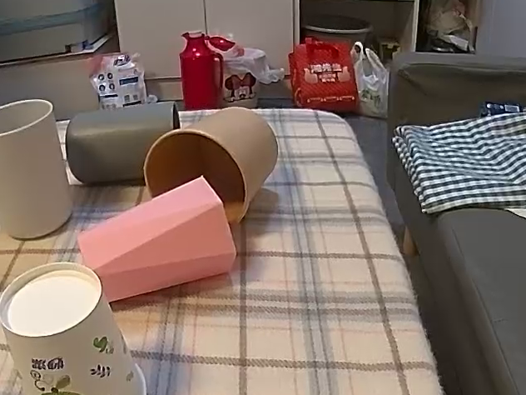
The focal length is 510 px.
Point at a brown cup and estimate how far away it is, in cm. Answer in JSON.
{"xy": [231, 147], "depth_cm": 36.6}
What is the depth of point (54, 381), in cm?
23.5
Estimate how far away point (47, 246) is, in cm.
41.0
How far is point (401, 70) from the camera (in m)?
1.001
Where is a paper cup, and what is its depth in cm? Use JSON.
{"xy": [79, 370], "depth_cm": 23.5}
